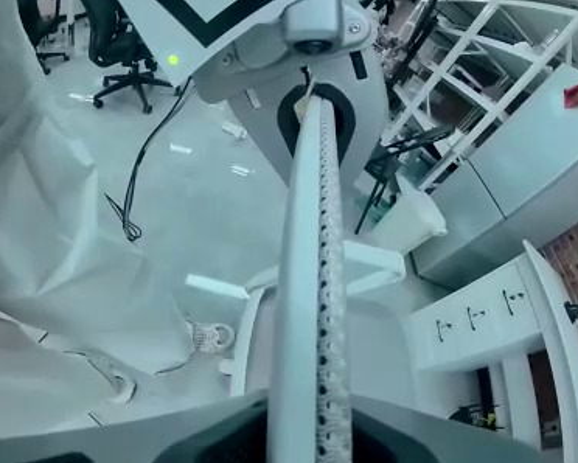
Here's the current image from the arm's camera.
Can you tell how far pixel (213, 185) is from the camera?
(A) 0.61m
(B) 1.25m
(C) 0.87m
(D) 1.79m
(B)
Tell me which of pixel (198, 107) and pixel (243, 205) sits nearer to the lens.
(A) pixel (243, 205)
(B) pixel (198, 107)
(A)
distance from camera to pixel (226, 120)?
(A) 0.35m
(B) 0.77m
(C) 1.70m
(C)
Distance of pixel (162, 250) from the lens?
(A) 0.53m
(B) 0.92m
(B)
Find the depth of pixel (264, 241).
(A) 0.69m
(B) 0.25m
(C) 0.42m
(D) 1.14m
(D)
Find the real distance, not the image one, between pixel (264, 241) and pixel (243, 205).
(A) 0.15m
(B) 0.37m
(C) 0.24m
(C)
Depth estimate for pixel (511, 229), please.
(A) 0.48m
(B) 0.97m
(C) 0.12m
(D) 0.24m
(B)
